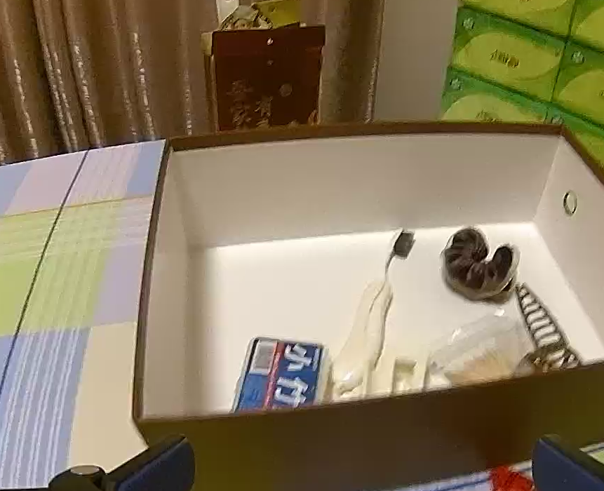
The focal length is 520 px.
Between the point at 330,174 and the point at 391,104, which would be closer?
the point at 330,174

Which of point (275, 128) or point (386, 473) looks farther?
point (275, 128)

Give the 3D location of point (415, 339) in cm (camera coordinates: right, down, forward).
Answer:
(8.6, 7.1, 39.0)

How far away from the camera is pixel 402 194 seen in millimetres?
452

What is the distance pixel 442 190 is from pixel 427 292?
0.095 metres

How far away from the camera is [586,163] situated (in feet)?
1.278

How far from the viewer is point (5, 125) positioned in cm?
134.3

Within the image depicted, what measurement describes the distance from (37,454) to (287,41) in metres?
0.381

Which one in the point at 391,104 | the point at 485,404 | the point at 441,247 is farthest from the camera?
the point at 391,104

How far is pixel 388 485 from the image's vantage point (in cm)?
29.7

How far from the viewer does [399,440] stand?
0.249m

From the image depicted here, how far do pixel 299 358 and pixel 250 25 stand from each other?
29.6 cm

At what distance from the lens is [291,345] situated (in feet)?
1.158

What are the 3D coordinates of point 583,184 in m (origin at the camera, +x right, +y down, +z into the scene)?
(0.231, -0.058, 0.395)

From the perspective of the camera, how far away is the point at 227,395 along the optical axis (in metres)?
0.358

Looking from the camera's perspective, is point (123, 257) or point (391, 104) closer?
point (123, 257)

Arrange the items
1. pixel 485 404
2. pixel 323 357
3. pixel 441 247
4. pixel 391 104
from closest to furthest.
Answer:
pixel 485 404
pixel 323 357
pixel 441 247
pixel 391 104

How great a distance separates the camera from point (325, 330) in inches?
15.64

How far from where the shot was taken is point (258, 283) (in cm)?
43.7

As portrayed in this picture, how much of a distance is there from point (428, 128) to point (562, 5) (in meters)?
0.228

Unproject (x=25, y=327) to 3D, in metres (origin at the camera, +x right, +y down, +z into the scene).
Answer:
(-0.239, 0.061, 0.406)

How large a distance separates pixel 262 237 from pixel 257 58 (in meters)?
0.159

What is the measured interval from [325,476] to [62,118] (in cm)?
140.5
